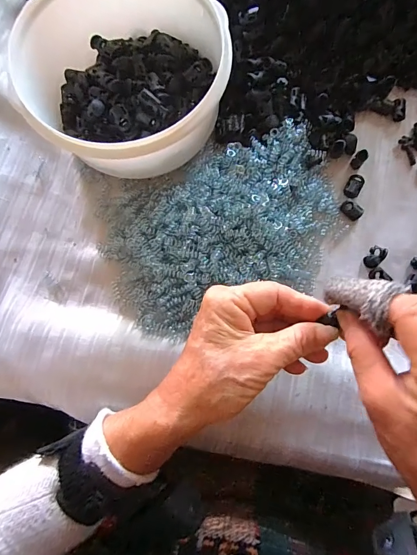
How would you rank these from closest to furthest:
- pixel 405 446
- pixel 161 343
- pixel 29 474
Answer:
pixel 405 446
pixel 29 474
pixel 161 343

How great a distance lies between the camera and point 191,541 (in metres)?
0.27

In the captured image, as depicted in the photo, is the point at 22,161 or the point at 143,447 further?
the point at 22,161

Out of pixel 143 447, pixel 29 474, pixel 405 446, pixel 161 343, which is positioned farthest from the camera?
pixel 161 343

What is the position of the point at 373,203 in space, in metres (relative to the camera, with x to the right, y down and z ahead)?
(0.154, -0.069, 0.316)

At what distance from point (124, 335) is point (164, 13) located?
0.29 metres

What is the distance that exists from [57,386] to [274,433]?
0.587 feet

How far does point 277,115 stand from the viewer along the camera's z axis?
30.0 centimetres

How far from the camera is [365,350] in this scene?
204mm

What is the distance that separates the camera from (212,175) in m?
0.31

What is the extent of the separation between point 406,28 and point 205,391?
366 millimetres

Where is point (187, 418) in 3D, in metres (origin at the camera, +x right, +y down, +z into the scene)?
(-0.012, 0.081, 0.207)

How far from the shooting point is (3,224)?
1.061ft

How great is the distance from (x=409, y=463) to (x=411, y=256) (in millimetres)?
187

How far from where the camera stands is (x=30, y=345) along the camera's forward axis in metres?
0.29

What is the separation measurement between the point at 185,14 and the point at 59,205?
0.21 m

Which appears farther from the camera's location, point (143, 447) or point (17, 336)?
point (17, 336)

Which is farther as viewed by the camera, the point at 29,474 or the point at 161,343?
the point at 161,343

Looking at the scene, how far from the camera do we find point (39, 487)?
22.8cm

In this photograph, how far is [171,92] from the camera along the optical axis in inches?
11.04

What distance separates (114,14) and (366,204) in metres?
0.28

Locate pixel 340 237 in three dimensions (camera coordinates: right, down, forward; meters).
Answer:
(0.120, -0.037, 0.310)

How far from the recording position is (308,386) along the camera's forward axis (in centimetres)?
28.3
